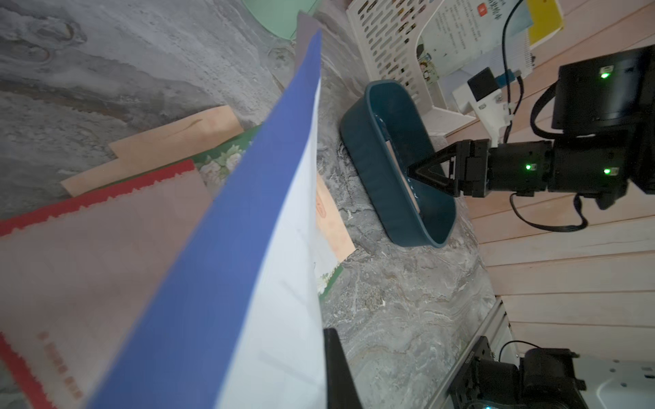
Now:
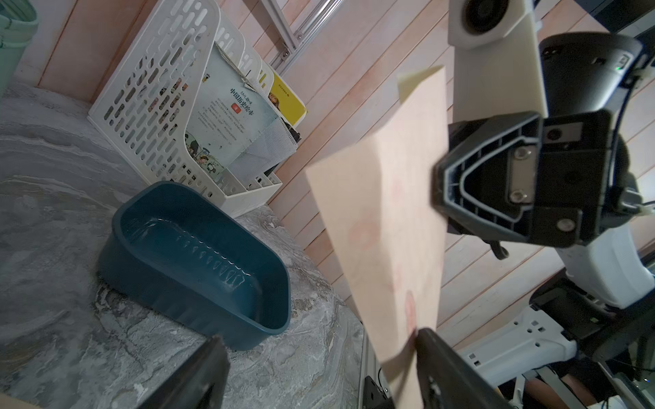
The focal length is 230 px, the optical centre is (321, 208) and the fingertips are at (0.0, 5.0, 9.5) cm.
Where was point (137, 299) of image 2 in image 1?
[355, 163]
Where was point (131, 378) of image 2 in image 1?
[347, 205]
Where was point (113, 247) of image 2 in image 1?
[354, 116]
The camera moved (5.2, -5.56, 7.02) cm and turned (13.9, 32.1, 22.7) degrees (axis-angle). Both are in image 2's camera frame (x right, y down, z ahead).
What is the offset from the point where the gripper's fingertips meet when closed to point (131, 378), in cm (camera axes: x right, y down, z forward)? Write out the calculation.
In image 1: (347, 205)
Lens distortion: small, but non-square pixels can throw off triangulation
Depth ~ 20.8 cm
Right of the camera ~ -17.4 cm
Down from the camera ~ 14.5 cm
Offset = (right, down, depth) - fingertips = (-17.4, 14.5, 20.8) - (0.0, 5.0, 9.5) = (-17.4, 9.5, 11.3) cm
Would the fingertips close on that exact spot? no
